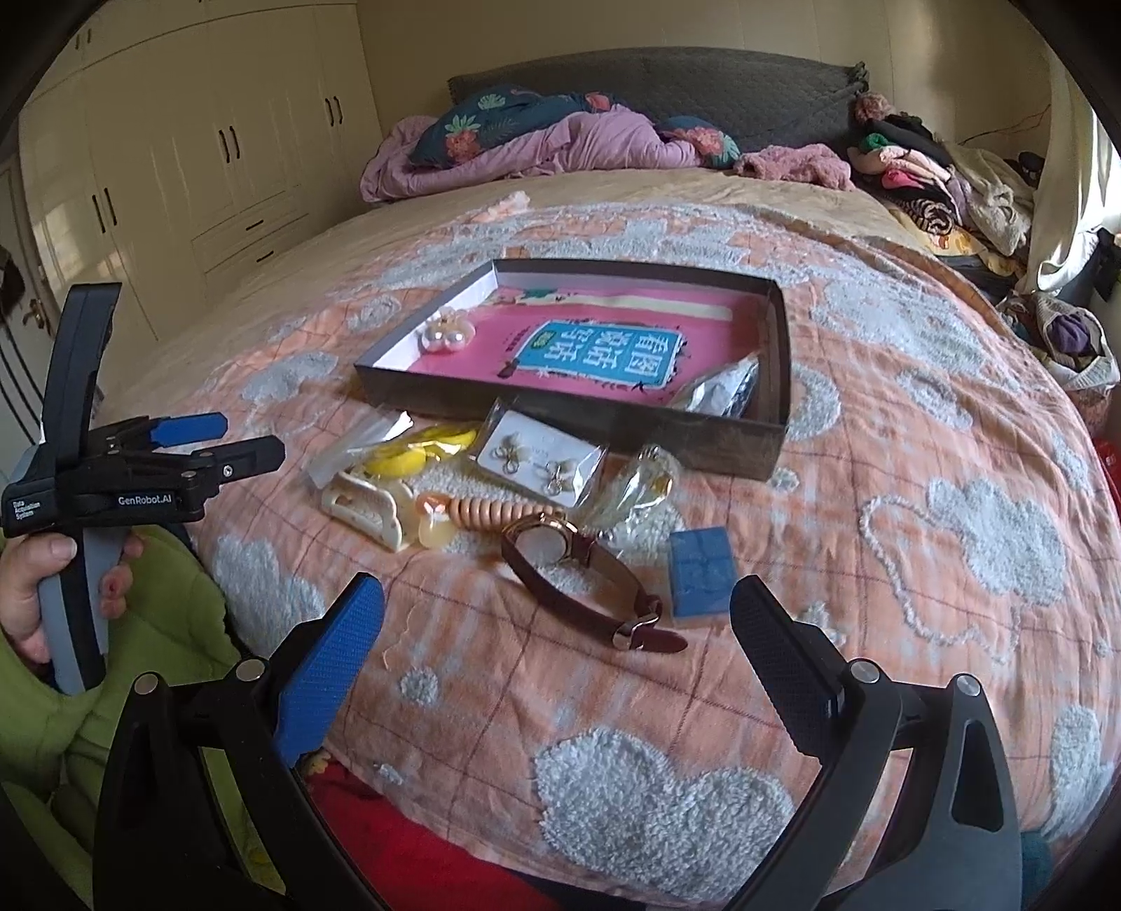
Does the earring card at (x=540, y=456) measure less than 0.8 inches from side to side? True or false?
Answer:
false
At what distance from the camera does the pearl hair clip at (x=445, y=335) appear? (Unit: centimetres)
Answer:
35.2 centimetres
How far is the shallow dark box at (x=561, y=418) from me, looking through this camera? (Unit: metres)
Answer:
0.252 metres
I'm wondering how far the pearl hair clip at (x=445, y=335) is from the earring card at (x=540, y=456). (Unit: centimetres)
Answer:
17.2 centimetres
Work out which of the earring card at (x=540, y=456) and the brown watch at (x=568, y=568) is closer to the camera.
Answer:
the brown watch
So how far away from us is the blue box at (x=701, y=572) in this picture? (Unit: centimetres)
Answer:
17.6 centimetres
